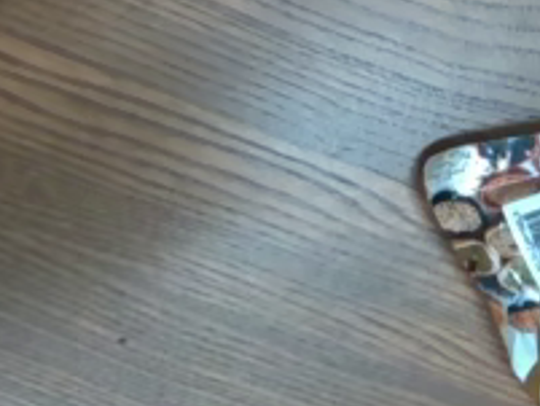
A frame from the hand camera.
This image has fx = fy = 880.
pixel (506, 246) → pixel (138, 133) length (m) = 0.15
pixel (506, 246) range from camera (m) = 0.35
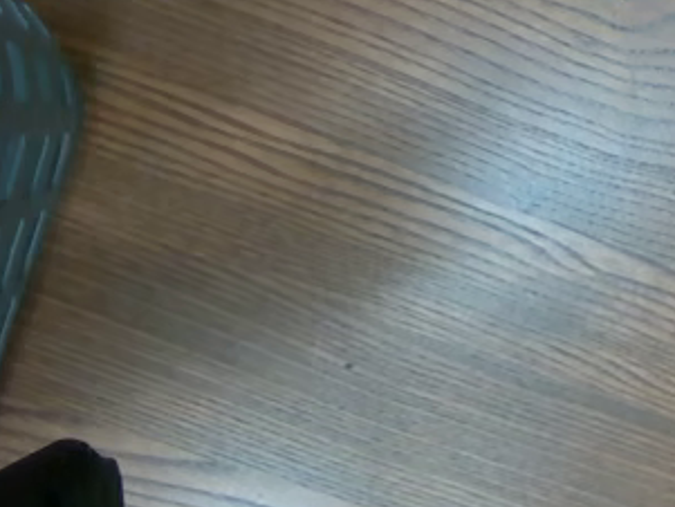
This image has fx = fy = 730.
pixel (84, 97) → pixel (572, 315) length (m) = 0.24
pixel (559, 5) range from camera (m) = 0.32
